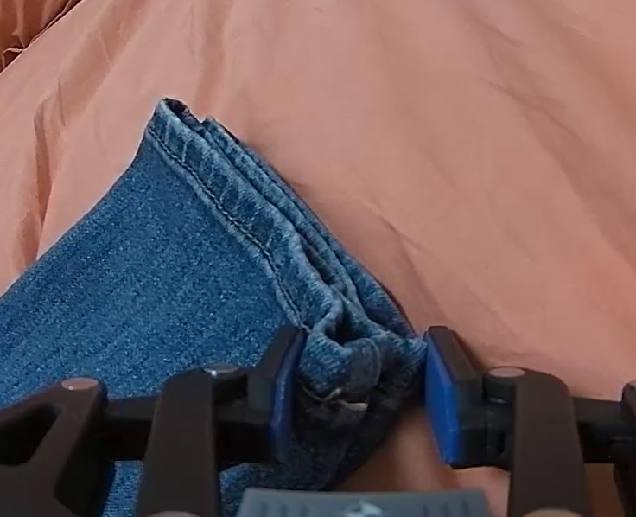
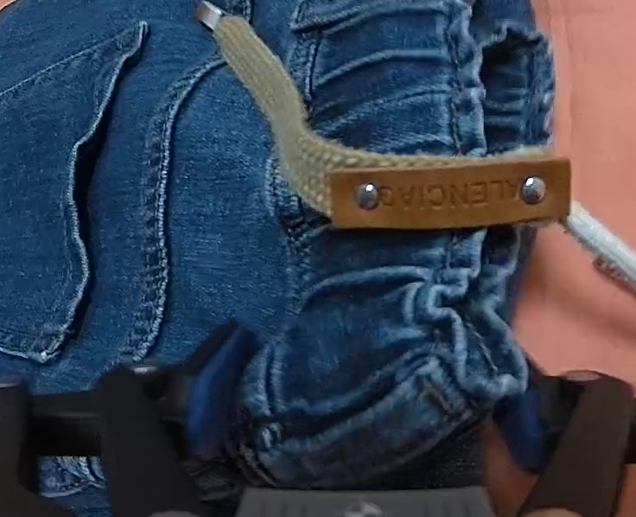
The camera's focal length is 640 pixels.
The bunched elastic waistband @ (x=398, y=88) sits 16.7 centimeters from the camera.
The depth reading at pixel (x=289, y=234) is 17.2 centimeters.
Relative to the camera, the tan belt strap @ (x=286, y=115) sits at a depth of 17.8 centimeters.
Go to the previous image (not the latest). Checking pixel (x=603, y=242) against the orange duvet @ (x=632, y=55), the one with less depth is pixel (x=603, y=242).
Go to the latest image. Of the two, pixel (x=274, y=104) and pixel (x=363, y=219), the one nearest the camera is pixel (x=363, y=219).
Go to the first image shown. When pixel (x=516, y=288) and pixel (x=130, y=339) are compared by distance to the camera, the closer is pixel (x=516, y=288).
